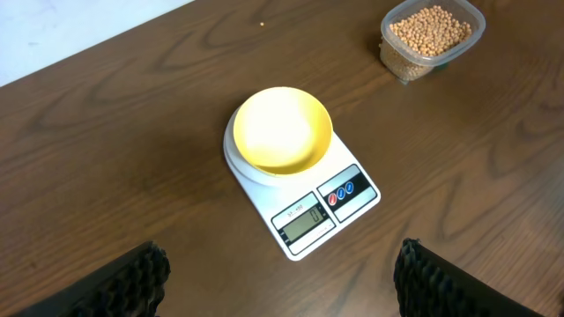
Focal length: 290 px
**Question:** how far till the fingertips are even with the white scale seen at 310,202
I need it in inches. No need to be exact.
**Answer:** It's 10 inches.

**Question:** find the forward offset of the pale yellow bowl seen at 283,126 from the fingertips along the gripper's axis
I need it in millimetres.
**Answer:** Estimated 302 millimetres.

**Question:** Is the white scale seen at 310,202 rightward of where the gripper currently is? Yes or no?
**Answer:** Yes

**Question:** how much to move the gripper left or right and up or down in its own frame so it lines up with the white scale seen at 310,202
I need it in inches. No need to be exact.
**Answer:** Move 1 inch right and 6 inches down.

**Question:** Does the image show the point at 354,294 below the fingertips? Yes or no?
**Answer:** Yes.

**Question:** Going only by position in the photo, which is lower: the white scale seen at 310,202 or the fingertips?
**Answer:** The fingertips are lower in the photo.

